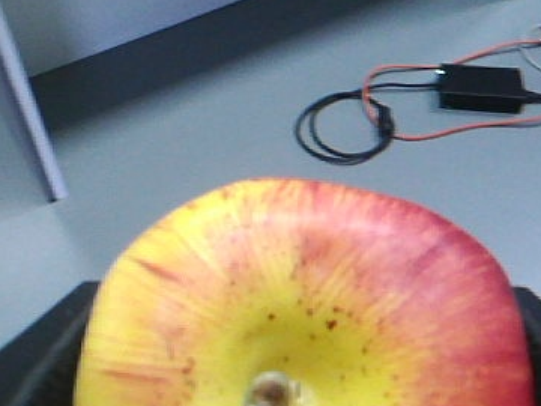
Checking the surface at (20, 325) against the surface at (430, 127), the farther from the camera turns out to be the surface at (430, 127).
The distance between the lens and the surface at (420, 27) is 1.67 m.
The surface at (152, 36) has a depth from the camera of 1.62 m.
